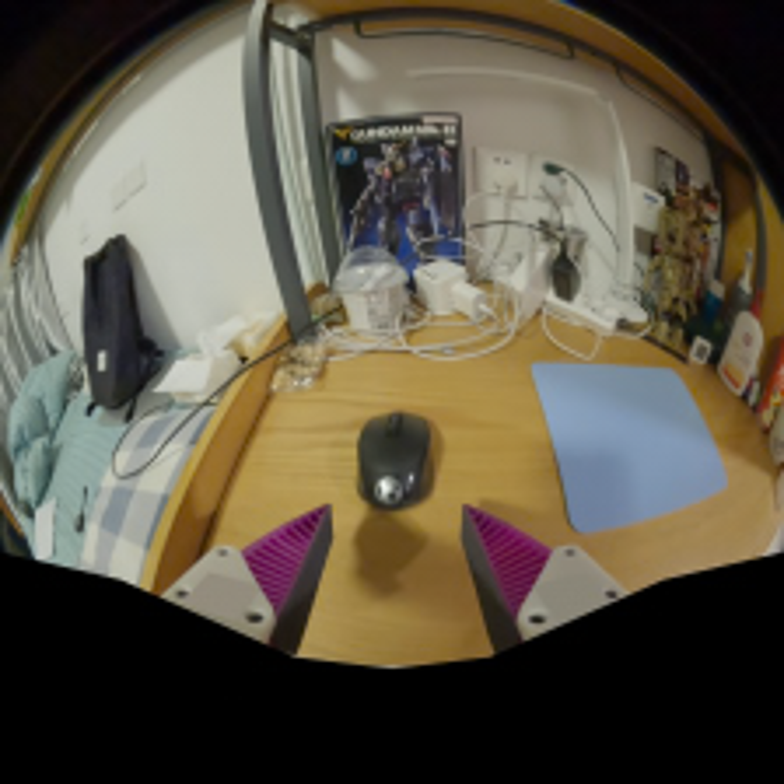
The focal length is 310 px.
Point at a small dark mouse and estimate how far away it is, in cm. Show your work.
Location: (397, 463)
Edge pixels: (358, 460), (428, 460)
Apparent size = 428 - 358 = 70 px
True size ≈ 5.4 cm
Depth = focal length * true size / apparent size = 310 * 5.4 / 70 = 23.9 cm
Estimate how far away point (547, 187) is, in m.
0.383
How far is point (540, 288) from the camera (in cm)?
39.2
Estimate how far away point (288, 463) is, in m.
0.278
